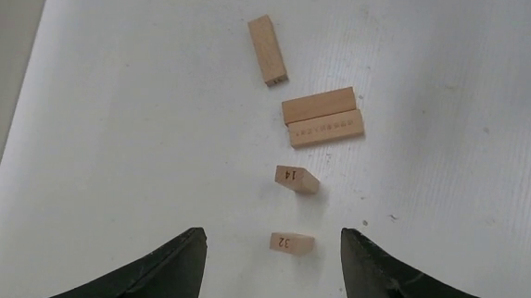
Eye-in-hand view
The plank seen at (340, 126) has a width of 1.0 in.
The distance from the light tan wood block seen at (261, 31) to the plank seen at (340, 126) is 5.5 in.
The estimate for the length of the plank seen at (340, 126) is 2.9 in.
